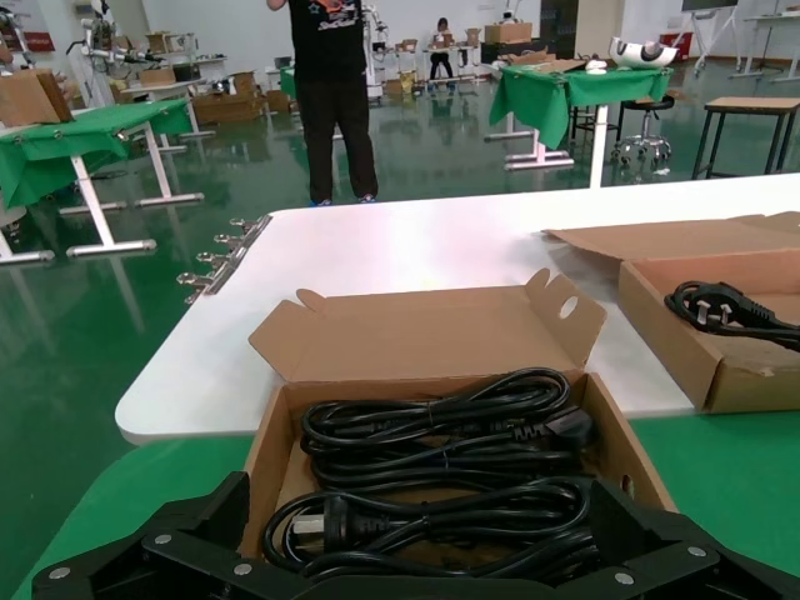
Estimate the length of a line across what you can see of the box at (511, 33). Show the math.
Real size ~ 41.1 cm
Endpoints: (485, 33), (531, 33)
Size in pixels = 531 - 485 = 46 px
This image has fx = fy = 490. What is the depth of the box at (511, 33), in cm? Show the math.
Distance = focal length * real size / size in pixels = 490 * 41.1 / 46 = 437.8 cm
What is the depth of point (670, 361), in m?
0.400
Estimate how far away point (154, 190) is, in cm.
381.7
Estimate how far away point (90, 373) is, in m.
1.768
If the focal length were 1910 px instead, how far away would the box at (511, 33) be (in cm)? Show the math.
Distance = focal length * real size / size in pixels = 1910 * 41.1 / 46 = 1706.5 cm
